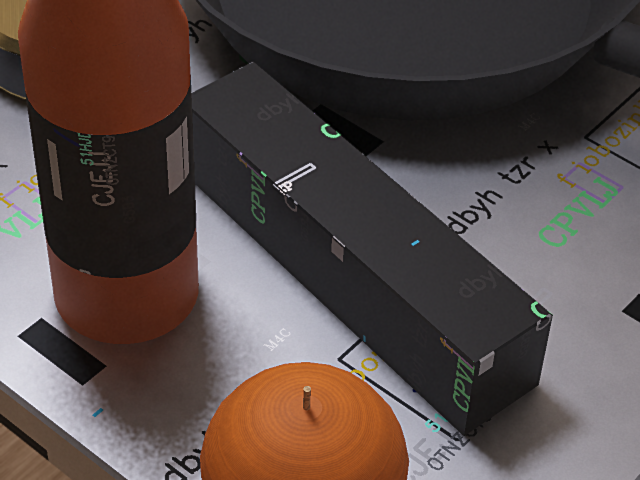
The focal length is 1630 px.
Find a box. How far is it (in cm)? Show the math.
Pixel: (368, 249)
Edges: (201, 88), (526, 392)
Size in the image = √((526 − 201)² + (392 − 88)²) = 445 px
Real size ≈ 18.9 cm
Distance = focal length × real size / size in the image = 1630 × 18.9 / 445 = 69.2 cm
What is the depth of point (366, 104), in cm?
73.9
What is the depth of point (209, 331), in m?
0.663
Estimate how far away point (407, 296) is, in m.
0.620
